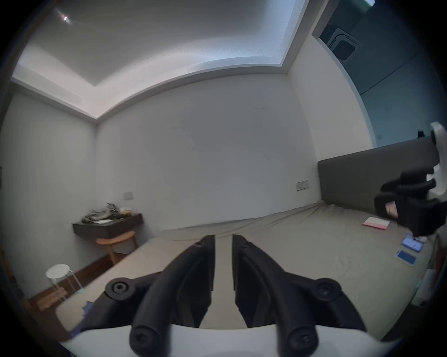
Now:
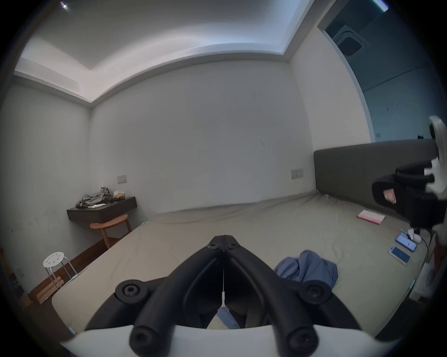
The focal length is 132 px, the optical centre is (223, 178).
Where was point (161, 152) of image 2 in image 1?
[167, 170]
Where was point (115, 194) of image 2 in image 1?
[122, 211]
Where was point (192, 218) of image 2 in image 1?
[199, 235]
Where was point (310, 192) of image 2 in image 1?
[316, 203]
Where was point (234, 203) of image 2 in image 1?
[241, 218]
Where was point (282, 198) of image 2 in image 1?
[289, 210]
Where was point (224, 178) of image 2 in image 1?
[230, 194]
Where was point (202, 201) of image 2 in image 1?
[209, 217]
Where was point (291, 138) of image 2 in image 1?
[294, 151]
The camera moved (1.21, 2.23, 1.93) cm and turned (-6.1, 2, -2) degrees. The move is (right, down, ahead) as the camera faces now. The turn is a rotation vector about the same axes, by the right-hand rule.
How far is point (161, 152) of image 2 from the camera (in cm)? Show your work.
Same point in image 1: (167, 170)
Lens distortion: too large to triangulate
Estimated depth ≈ 140.2 cm
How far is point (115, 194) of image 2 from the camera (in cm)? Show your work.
Same point in image 1: (122, 211)
Lens distortion: too large to triangulate
Estimated depth ≈ 124.1 cm
